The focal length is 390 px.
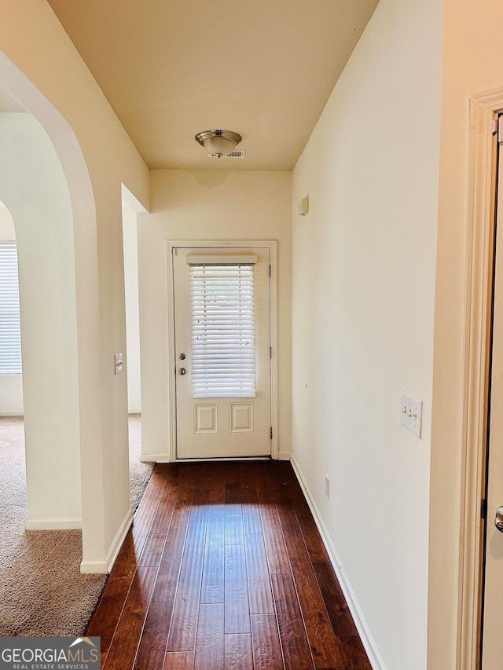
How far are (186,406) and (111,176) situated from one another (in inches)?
85.6

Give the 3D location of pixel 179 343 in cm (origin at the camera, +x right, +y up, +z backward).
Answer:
(-69, -8, -372)

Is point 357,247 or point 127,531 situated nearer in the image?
point 357,247

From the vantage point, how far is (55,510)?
2.66 m

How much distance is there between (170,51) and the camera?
73.4 inches

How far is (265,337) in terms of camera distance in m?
3.77

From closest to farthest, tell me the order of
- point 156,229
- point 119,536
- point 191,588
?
point 191,588 < point 119,536 < point 156,229

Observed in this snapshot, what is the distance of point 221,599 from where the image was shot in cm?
202

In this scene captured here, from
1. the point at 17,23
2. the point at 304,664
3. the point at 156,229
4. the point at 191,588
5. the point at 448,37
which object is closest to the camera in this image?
the point at 448,37

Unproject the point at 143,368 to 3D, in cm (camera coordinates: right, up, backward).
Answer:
(-104, -32, -374)

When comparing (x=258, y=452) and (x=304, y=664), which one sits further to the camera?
(x=258, y=452)

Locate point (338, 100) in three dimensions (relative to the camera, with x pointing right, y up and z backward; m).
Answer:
(0.48, 1.28, -2.13)

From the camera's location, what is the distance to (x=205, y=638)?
1.78 metres

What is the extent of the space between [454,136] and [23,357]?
2649 mm

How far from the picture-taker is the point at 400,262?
1.40 metres

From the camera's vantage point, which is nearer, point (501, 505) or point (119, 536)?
point (501, 505)

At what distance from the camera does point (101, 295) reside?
221 cm

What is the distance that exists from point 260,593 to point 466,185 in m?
2.11

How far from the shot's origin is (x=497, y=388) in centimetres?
116

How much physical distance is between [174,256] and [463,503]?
3.10 m

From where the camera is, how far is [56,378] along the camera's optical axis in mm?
2594

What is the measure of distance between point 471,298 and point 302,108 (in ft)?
6.13

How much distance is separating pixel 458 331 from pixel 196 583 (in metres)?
1.93
